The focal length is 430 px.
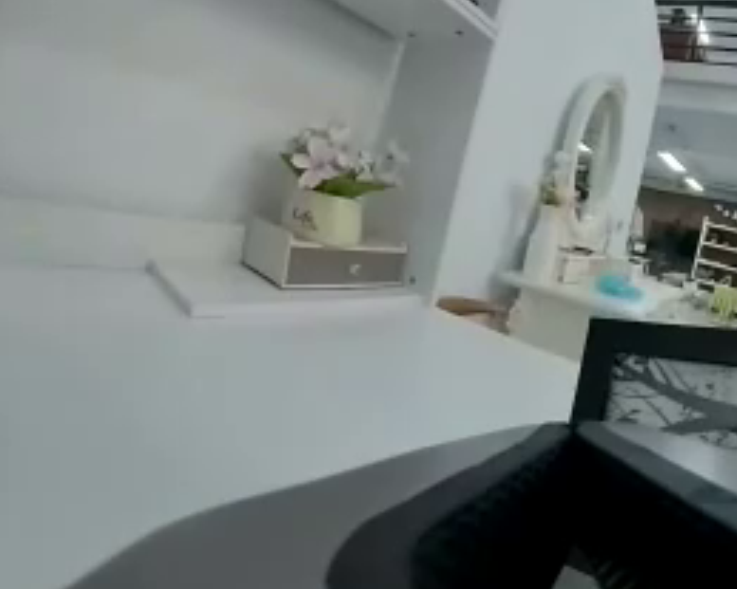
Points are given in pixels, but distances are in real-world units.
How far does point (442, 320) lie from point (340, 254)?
0.195 m

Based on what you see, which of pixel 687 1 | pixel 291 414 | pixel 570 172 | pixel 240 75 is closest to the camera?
pixel 291 414

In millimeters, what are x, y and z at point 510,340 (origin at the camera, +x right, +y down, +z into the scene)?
(218, 77, 666)

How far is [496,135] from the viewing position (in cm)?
110.5

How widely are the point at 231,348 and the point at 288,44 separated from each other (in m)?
0.517

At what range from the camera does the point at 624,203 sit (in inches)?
71.63

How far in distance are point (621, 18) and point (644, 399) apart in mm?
1929

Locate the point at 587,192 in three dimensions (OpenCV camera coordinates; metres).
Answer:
(0.922, -0.439, 1.658)

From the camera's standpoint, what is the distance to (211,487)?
29.0cm

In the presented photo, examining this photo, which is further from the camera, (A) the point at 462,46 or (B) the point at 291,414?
(A) the point at 462,46

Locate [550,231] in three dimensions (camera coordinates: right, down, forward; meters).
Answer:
(0.534, -0.183, 1.209)

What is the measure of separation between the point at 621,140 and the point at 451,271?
107.6 cm

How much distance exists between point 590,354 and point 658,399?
0.128 feet

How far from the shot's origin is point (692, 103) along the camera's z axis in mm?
2888

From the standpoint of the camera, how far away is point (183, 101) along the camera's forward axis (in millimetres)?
654

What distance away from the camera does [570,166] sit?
1274mm

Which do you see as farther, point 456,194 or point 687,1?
point 687,1

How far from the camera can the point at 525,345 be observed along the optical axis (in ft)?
2.125

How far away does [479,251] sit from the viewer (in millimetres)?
1228

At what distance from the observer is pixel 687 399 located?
0.441 ft

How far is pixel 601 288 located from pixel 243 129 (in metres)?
1.082

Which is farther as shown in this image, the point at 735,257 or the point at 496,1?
the point at 735,257

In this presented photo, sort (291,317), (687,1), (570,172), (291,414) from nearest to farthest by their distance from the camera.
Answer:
(291,414) < (291,317) < (570,172) < (687,1)
